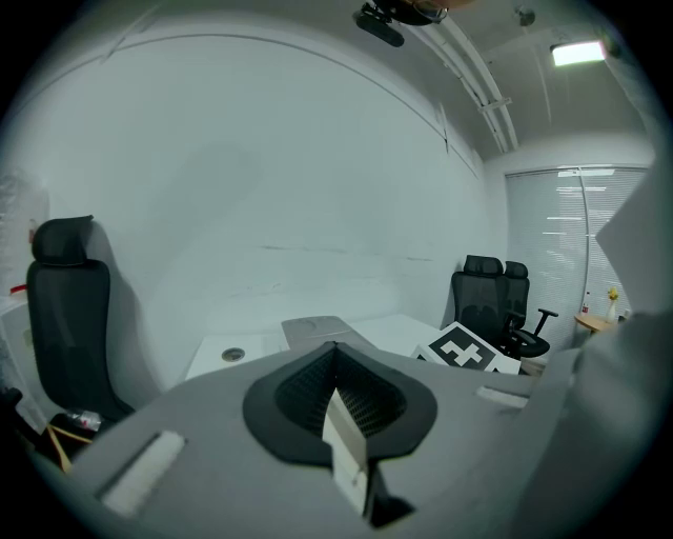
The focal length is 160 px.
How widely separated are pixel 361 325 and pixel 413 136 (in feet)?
3.95

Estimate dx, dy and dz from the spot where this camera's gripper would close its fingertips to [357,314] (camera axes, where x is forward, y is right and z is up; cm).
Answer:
(60.8, 8.4, -17.0)

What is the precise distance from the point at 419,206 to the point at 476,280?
0.85 metres

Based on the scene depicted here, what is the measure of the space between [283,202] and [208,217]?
256mm

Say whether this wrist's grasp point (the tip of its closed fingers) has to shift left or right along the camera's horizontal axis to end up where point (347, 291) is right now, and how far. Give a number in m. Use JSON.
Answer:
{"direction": "right", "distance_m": 0.036}

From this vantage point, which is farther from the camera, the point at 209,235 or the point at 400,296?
the point at 400,296

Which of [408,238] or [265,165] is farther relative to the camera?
[408,238]

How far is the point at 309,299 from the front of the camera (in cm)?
60.6

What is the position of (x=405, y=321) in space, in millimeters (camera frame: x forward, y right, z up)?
(736, 341, -277)

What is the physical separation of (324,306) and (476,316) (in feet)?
4.21

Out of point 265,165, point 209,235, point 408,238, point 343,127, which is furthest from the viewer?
point 408,238

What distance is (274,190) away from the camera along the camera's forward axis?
50.5cm

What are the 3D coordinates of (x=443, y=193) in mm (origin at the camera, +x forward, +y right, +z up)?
(1003, 797, 553)

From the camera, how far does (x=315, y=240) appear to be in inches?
23.44

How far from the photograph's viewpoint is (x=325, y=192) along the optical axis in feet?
1.94

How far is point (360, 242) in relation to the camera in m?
0.69

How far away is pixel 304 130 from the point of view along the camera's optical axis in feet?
1.69

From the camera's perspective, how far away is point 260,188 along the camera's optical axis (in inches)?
18.97

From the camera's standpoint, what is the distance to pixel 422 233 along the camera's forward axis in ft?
2.95

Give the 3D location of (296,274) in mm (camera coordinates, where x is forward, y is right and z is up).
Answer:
(572, -152, -29)

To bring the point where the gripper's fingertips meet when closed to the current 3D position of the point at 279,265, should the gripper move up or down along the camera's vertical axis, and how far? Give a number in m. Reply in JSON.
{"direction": "up", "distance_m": 0.056}

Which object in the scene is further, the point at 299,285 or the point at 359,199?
the point at 359,199

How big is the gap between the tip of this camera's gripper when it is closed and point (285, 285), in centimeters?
48.9

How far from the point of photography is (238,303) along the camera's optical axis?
1.589 feet

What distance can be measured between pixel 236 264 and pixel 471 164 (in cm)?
244.2

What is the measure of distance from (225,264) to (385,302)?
2.403ft

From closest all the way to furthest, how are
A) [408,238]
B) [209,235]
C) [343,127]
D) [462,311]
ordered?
1. [209,235]
2. [343,127]
3. [408,238]
4. [462,311]
